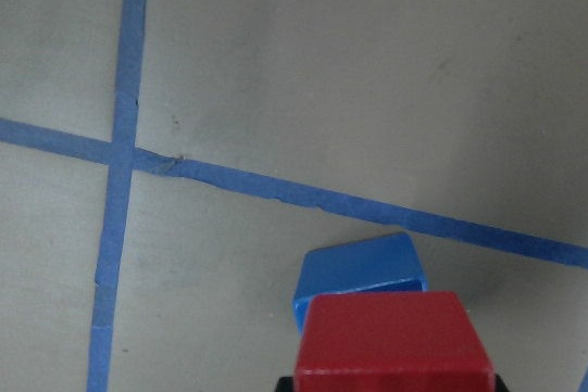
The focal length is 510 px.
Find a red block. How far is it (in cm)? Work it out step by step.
Pixel: (395, 377)
Edges: (295, 386), (493, 386)
Apparent size = 493 - 295 = 198 px
Actual size ≈ 5.0 cm
Distance from the camera = focal length × actual size / apparent size = 510 × 5.0 / 198 = 12.9 cm
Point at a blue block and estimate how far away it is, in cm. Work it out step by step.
Pixel: (375, 264)
Edges: (294, 295), (417, 254)
Apparent size = √((417 - 294)² + (295 - 254)²) = 130 px
Actual size ≈ 5.1 cm
Distance from the camera = focal length × actual size / apparent size = 510 × 5.1 / 130 = 20.0 cm
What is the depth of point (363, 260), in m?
0.21
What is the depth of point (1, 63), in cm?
20.4
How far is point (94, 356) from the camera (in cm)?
24.4
